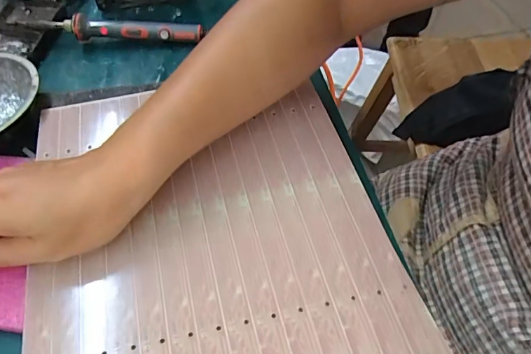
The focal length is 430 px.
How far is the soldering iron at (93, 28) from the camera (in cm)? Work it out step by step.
Edge pixels: (6, 22), (202, 38)
Actual size across the line of sight ≈ 21.1 cm
Size in the image = √((202 - 6)² + (38 - 22)²) = 197 px
Distance from the camera = focal length · actual size / size in the image = 430 · 21.1 / 197 = 46.1 cm
